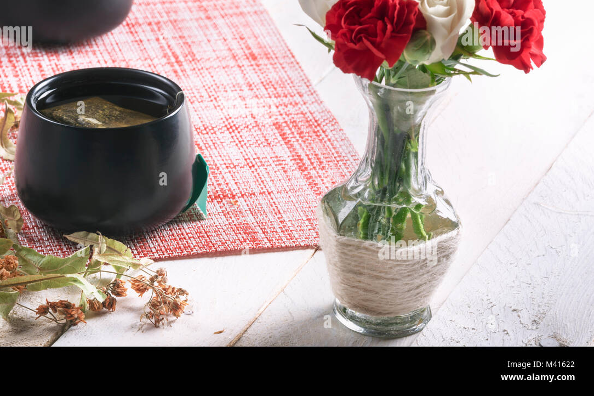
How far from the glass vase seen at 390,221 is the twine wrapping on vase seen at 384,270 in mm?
Approximately 25 mm.
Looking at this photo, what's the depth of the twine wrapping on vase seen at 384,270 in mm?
Approximately 653 mm.
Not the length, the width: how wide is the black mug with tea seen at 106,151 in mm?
Approximately 90 mm.
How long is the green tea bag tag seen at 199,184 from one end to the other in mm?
Approximately 34 mm.
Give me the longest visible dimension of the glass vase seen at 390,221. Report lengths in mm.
Approximately 124 mm.
